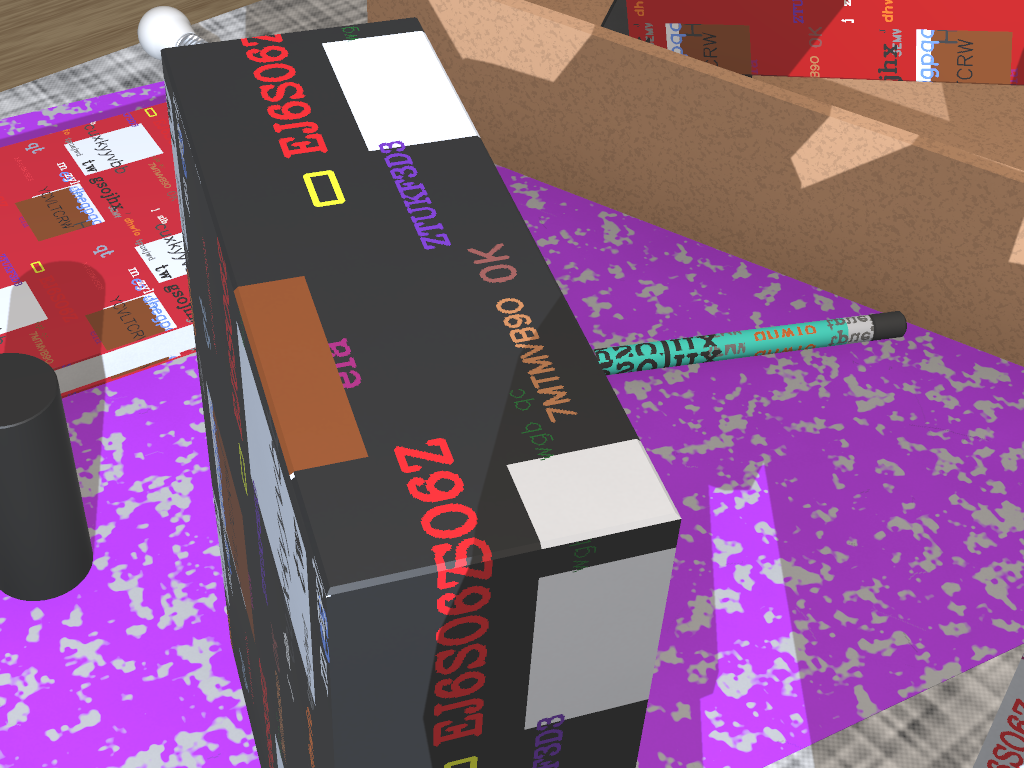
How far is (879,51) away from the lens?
2.073 feet

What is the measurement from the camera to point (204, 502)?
518mm

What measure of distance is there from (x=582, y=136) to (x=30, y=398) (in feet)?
0.88

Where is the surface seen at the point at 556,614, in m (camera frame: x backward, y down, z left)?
(-0.253, 0.037, -0.007)

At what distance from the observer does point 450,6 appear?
2.048 ft

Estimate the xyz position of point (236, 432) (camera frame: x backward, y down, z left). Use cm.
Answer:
(-32.7, 1.0, 5.7)

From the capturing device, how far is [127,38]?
2.00 m

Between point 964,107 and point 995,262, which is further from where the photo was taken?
point 964,107

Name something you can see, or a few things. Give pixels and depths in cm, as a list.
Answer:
- box (403, 424): 25.7 cm

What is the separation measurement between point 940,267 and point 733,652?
0.18 m

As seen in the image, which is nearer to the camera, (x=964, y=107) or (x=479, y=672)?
(x=479, y=672)

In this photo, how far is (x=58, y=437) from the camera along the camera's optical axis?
0.45m

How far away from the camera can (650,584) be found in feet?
0.84

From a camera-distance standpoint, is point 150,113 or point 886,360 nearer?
point 886,360

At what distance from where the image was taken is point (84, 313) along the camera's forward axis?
560 millimetres

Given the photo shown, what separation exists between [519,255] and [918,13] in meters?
0.38

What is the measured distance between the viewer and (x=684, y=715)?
46.6cm

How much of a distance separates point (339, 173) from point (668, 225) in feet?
1.12
